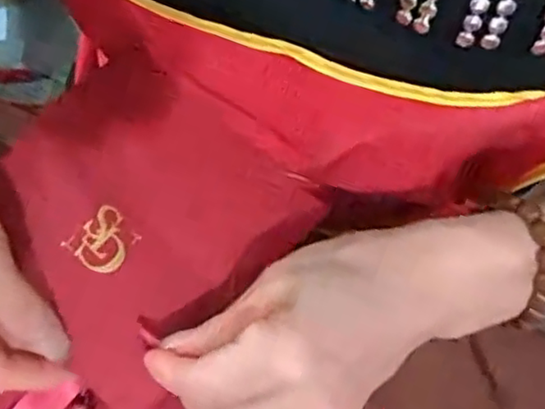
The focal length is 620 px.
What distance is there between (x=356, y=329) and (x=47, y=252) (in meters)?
0.15

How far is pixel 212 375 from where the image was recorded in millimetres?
226

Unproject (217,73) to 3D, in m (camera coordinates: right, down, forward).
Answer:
(-0.028, -0.063, 0.301)

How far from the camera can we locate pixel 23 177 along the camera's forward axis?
0.29 metres

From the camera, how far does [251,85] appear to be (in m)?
0.30

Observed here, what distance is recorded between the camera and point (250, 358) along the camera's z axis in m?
0.22

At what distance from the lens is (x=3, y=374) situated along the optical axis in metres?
0.25

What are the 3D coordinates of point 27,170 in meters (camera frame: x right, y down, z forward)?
(-0.121, -0.017, 0.294)

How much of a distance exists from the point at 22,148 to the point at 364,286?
0.582 feet

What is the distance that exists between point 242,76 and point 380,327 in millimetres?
133

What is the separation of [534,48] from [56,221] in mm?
216

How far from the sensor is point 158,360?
0.811ft

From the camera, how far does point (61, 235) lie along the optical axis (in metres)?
0.29

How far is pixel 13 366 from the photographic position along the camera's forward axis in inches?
9.88

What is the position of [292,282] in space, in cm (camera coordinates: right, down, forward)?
(0.6, 2.9, 23.7)

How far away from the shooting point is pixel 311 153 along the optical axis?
298 millimetres
